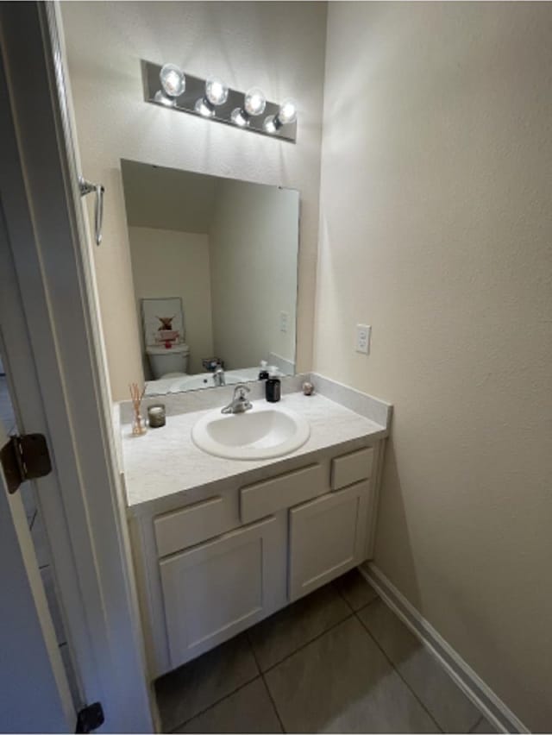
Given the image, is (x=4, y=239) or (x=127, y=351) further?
(x=127, y=351)

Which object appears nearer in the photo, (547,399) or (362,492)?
(547,399)

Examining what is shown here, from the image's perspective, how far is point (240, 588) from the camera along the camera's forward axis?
1023 millimetres

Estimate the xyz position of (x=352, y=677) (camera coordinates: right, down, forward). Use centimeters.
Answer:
(27, 108, 106)

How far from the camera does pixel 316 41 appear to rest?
126 cm

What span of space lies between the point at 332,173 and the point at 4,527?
153cm

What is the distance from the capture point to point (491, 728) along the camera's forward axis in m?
0.94

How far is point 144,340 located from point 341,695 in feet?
4.69

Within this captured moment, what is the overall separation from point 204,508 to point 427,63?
4.86 ft

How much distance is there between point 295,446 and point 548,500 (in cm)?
69

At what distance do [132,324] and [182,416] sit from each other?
0.42m

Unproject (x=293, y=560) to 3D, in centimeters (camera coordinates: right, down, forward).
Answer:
(6, 70, 110)

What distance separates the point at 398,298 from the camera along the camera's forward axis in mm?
1098

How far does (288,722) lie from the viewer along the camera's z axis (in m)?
0.95

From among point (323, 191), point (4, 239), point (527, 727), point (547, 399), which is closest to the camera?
point (4, 239)

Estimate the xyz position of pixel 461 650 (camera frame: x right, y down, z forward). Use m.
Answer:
(0.64, 0.98, 1.05)

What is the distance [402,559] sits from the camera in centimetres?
123

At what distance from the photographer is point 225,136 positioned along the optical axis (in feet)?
3.87

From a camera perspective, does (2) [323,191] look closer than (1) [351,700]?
No

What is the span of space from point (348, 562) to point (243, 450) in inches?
29.2

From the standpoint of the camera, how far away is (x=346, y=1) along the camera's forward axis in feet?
3.82

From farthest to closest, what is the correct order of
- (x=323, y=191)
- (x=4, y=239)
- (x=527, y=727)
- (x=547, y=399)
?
(x=323, y=191)
(x=527, y=727)
(x=547, y=399)
(x=4, y=239)

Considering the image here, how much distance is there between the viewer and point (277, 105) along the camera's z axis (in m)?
1.21
